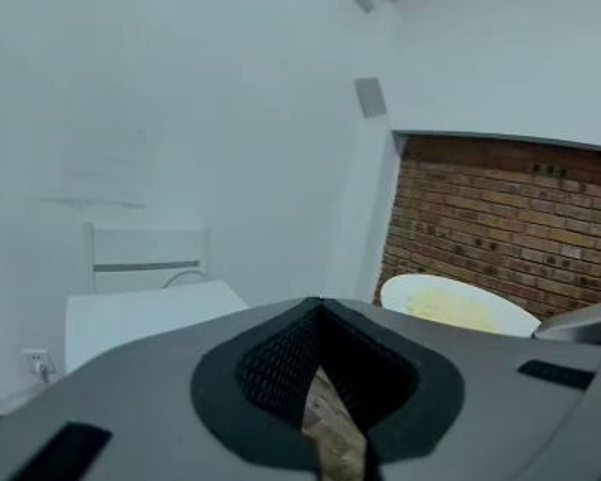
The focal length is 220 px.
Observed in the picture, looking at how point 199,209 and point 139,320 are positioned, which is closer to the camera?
point 139,320

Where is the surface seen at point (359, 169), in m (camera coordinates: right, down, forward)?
(0.314, -0.371, 1.125)

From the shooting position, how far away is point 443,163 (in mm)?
1002

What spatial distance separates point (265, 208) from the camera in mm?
837

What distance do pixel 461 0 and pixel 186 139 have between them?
1494 millimetres

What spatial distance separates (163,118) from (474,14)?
1.465 m

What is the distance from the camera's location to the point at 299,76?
0.728 m

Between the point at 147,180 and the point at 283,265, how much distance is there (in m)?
0.624

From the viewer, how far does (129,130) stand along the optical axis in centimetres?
46.4

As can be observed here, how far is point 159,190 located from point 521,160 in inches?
57.12

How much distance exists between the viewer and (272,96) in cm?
69.2

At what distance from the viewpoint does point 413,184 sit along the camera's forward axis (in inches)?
44.72

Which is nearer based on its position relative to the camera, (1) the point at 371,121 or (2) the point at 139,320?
(2) the point at 139,320

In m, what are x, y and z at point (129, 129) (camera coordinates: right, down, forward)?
(-0.452, -0.264, 0.463)

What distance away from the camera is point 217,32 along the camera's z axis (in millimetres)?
482

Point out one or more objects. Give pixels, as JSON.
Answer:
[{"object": "plate", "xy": [456, 306]}]

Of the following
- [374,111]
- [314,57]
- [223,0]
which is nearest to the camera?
[223,0]

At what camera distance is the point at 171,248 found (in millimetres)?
626
